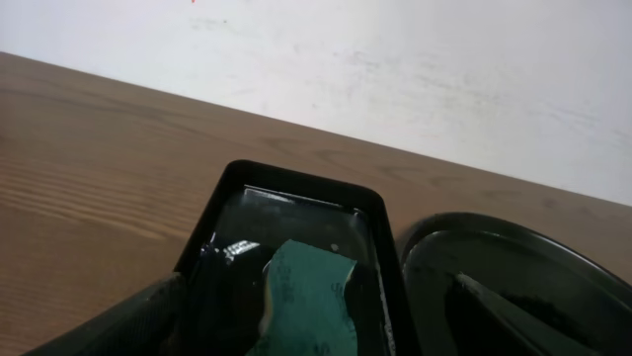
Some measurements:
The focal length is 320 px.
The side-to-side move that centers the gripper on the green sponge at (308,327) is 0.6 centimeters left.
Moving straight along its axis, the tool tip reaches the level of the green sponge at (308,327) after 8.7 centimeters.
On the wrist cam picture, the green sponge at (308,327) is away from where the fingers aim, vertically, by 12.3 centimeters down.
